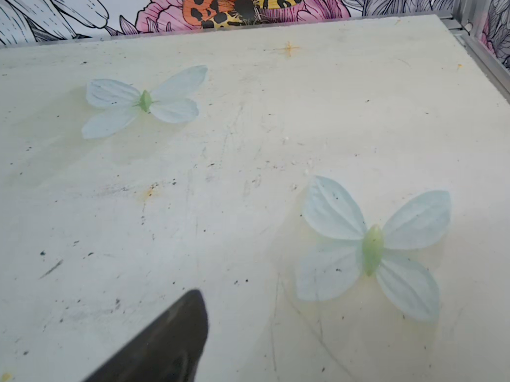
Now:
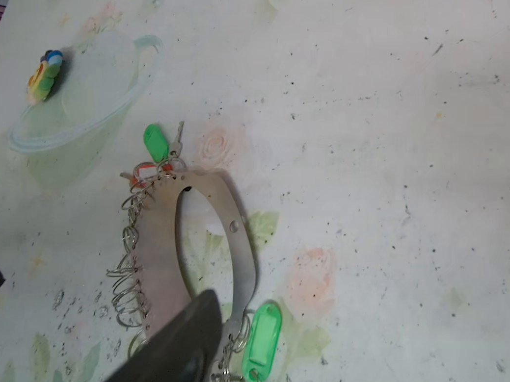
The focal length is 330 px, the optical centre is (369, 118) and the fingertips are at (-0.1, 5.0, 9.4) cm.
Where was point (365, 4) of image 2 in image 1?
out of view
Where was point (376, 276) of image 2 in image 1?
out of view
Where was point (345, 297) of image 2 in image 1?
out of view
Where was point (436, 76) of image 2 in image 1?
[30, 310]
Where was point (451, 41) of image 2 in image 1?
[76, 256]
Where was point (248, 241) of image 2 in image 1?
out of view
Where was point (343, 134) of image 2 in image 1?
out of view
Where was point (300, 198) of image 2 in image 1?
out of view
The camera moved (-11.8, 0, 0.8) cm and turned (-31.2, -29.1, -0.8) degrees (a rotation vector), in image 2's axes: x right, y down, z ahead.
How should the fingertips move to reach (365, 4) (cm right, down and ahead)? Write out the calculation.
Match in image 1: out of view, so can't triangulate
Estimated depth ≈ 29.8 cm
Right of the camera ≈ -0.4 cm
Down from the camera ≈ -9.7 cm
Offset = (right, down, depth) - fingertips = (-0.4, -9.7, 29.8) - (-0.1, 5.0, 9.4) = (-0.3, -14.7, 20.4) cm
Between the fingers? no
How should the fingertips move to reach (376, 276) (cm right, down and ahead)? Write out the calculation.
Match in image 1: out of view, so can't triangulate
Estimated depth ≈ 22.7 cm
Right of the camera ≈ 0.5 cm
Down from the camera ≈ 10.1 cm
Offset = (right, down, depth) - fingertips = (0.5, 10.1, 22.7) - (-0.1, 5.0, 9.4) = (0.6, 5.1, 13.3) cm
Between the fingers? no
